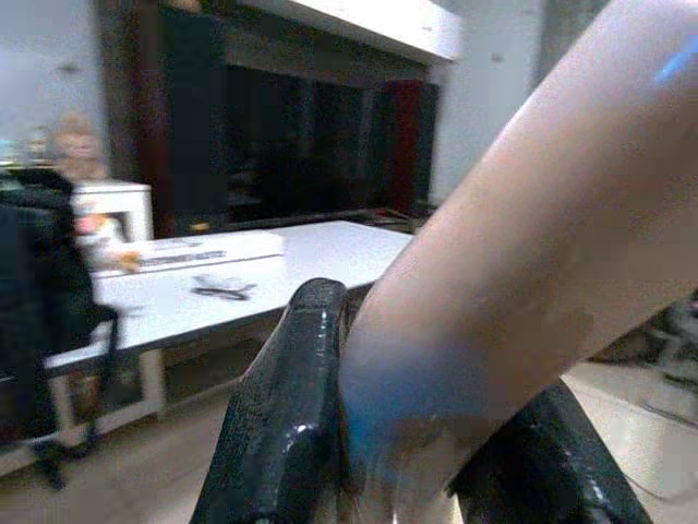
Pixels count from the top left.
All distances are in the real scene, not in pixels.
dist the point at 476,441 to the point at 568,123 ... 5 centimetres
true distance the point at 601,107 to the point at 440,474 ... 6 centimetres
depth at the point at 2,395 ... 52 centimetres
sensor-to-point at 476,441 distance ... 6 centimetres
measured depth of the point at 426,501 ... 7 centimetres
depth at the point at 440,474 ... 6 centimetres
